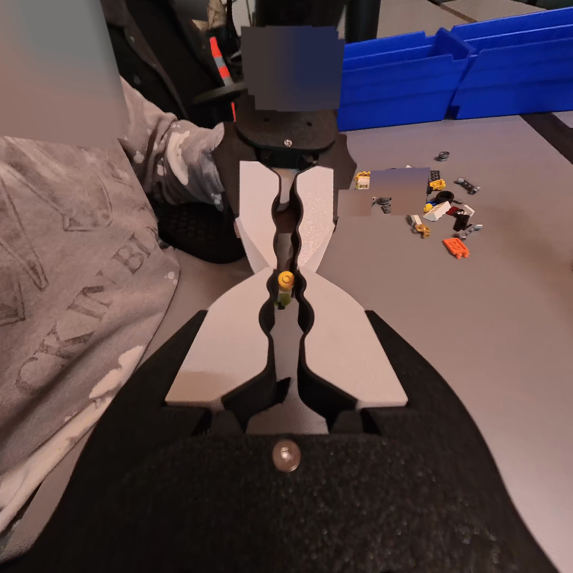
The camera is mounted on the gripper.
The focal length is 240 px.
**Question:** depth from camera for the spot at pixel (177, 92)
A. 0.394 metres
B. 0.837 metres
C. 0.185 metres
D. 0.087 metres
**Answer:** B. 0.837 metres

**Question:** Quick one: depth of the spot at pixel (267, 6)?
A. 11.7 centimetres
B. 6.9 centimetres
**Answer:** A. 11.7 centimetres

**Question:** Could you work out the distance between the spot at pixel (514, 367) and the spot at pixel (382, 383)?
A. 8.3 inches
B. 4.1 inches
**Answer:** A. 8.3 inches

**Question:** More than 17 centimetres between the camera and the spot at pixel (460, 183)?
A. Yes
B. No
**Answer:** A. Yes

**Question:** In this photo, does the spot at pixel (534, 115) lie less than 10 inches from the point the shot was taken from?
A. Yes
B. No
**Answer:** B. No

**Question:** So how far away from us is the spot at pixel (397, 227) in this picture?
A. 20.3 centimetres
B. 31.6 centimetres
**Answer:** B. 31.6 centimetres

